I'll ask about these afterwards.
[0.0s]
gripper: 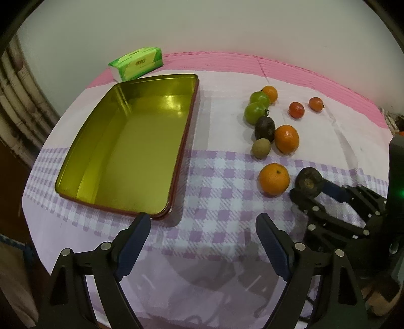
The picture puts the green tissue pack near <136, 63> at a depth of 299 millimetres.
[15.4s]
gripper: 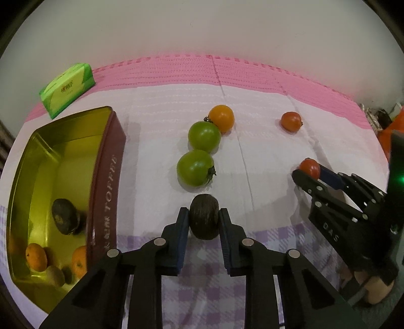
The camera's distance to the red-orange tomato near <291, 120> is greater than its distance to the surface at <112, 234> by 77 millimetres.
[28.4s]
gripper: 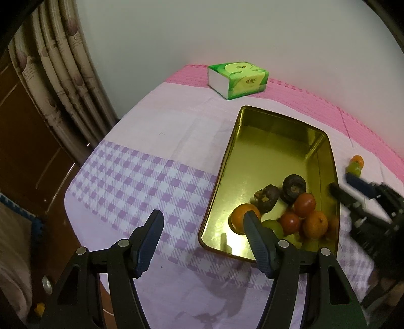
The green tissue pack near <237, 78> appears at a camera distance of 291 millimetres.
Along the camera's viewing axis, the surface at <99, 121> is 847 millimetres out.
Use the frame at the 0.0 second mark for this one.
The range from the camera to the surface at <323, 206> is 117 millimetres.
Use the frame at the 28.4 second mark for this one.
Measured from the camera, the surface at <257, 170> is 233 millimetres away.
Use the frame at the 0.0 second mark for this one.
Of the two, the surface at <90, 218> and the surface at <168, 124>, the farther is the surface at <168, 124>.
